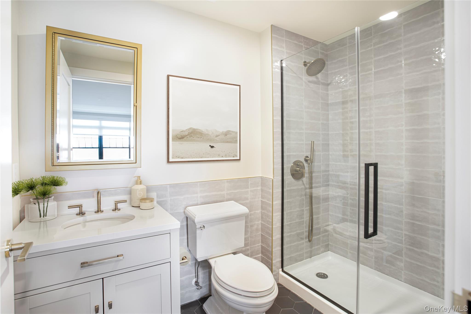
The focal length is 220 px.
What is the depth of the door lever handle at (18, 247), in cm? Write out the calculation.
Edge pixels: (4, 247), (31, 247)
Physical span ≈ 9.6 cm
Span in pixels = 31 − 4 = 27 px
Depth = focal length × physical span ÷ span in pixels = 220 × 9.6 ÷ 27 = 78.2 cm
